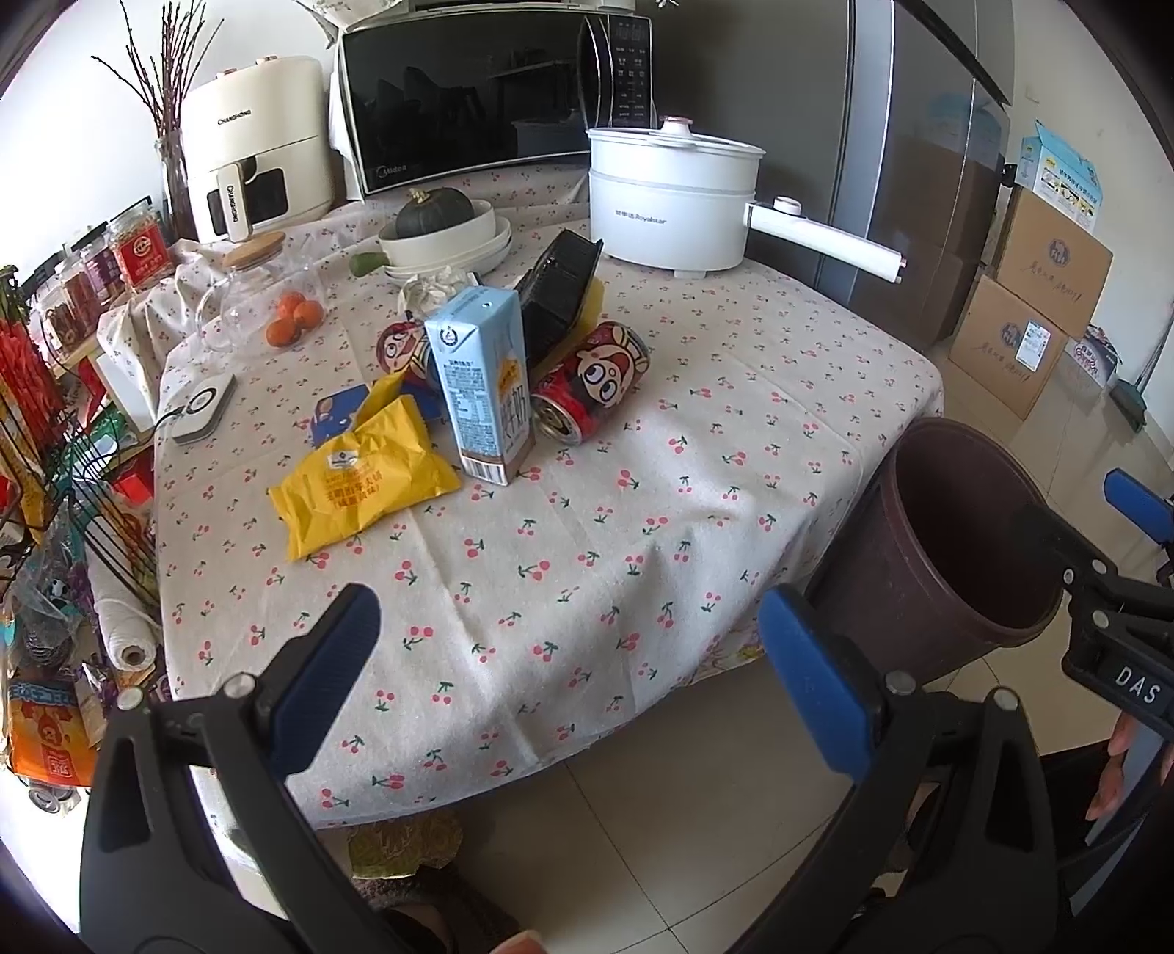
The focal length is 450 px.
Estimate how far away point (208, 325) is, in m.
0.47
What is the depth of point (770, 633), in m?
0.10
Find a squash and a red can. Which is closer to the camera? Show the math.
Squash: pixel (438, 210), depth ≈ 46.6 cm
Red can: pixel (593, 379), depth ≈ 29.8 cm
Comparison: 29.8 < 46.6
Closer: red can
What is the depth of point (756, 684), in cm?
47.7
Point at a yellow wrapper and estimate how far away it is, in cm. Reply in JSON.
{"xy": [376, 468], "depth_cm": 28.0}
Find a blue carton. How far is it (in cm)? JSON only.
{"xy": [475, 336], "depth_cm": 22.0}
